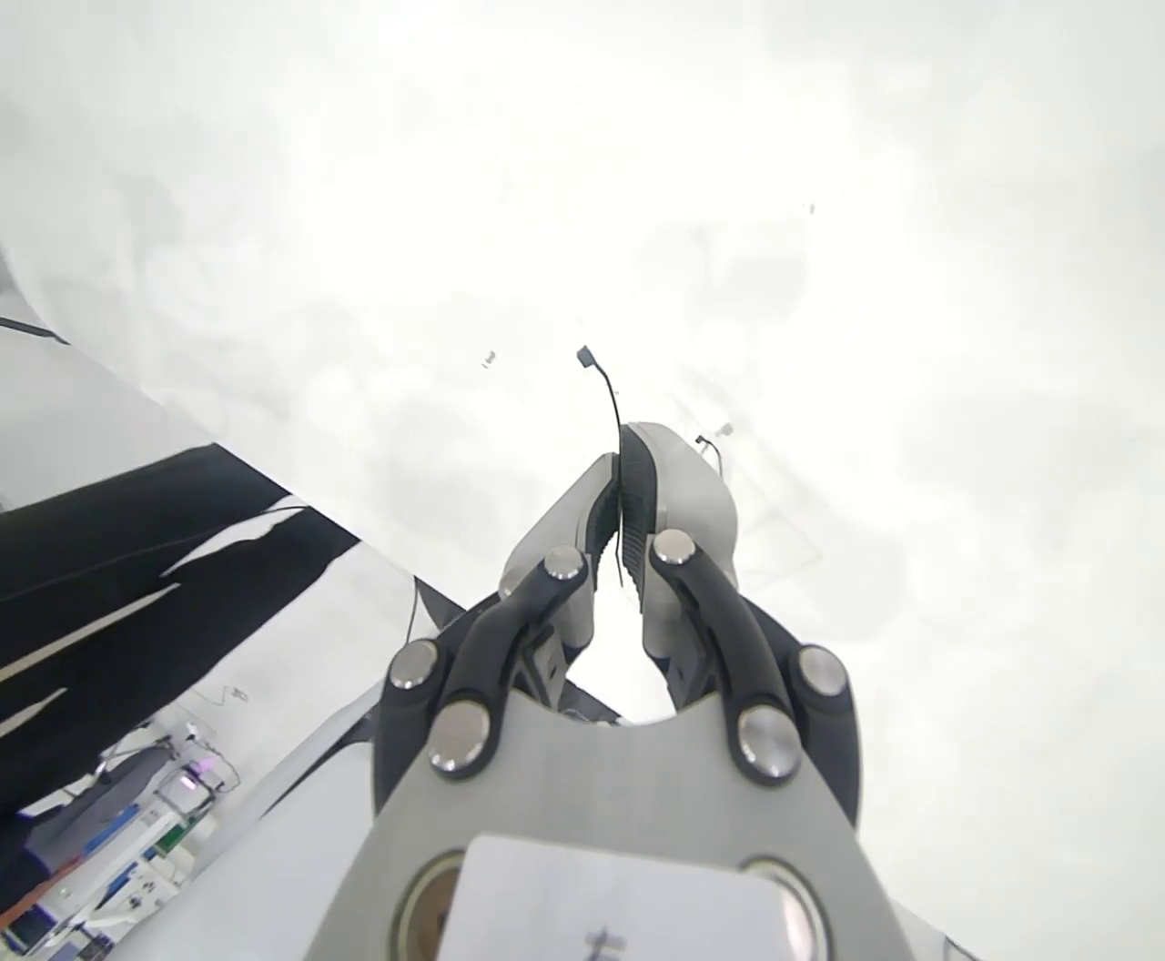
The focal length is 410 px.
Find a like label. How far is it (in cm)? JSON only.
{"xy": [605, 897], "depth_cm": 4.4}
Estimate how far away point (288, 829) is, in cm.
35.7
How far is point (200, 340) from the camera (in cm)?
30.9
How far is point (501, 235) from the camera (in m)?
0.196
